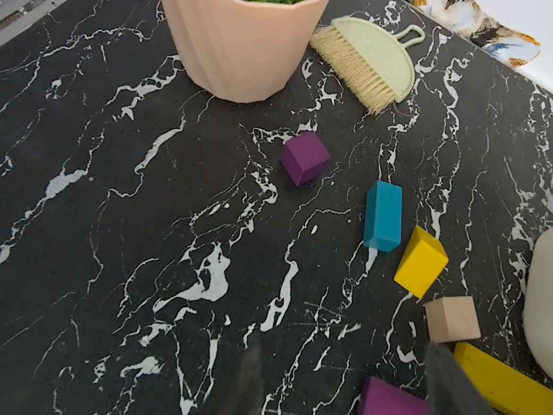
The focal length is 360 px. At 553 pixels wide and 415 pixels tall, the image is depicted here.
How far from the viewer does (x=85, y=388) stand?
0.252m

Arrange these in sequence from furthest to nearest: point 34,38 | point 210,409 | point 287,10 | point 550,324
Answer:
point 34,38 → point 550,324 → point 287,10 → point 210,409

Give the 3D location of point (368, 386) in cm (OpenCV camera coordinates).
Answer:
(6.7, 11.7, 25.9)

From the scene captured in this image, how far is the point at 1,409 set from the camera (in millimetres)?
245

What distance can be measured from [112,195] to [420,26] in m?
0.400

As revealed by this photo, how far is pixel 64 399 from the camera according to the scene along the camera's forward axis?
249 mm

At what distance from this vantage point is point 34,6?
368mm

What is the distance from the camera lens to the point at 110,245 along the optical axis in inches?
11.14

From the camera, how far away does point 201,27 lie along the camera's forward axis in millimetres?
252

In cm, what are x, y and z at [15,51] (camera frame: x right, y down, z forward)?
(-20.8, -12.2, 32.7)

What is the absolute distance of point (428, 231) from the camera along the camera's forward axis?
323 millimetres

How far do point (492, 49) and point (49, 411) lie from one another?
593 mm

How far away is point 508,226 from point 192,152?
12.46 inches

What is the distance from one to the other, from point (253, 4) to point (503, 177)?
31.5 centimetres

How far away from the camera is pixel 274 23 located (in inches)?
9.41

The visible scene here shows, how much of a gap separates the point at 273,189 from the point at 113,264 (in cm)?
12.4

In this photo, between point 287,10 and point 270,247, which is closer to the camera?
point 287,10

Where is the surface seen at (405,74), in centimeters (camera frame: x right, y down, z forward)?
(15.0, -14.6, 38.5)

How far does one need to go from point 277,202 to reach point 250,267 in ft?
0.181

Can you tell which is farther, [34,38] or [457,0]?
[457,0]

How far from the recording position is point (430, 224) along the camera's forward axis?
32.5 cm

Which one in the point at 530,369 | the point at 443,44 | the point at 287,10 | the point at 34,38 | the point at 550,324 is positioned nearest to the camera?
the point at 287,10

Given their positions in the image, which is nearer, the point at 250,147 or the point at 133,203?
the point at 133,203
